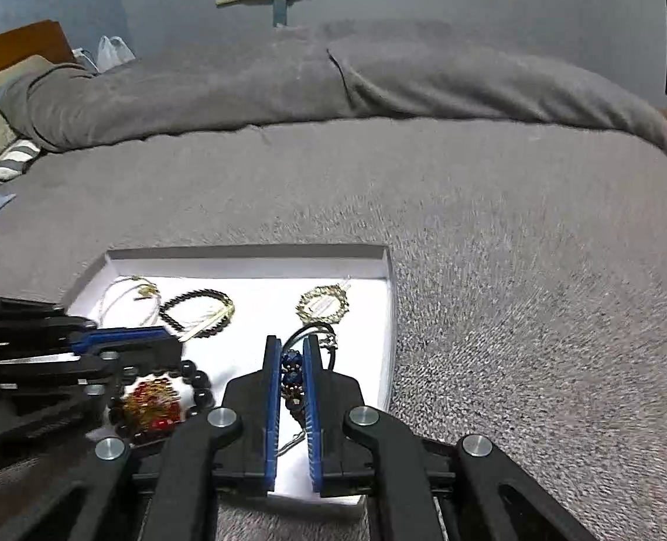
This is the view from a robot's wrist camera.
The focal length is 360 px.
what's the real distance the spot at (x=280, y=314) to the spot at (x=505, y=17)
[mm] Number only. 2327
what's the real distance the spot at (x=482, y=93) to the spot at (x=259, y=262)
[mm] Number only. 522
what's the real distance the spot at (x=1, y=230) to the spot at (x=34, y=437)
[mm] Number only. 694
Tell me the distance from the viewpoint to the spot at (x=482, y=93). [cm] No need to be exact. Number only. 55
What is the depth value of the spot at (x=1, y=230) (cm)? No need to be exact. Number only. 48
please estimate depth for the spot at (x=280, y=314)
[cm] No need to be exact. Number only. 28
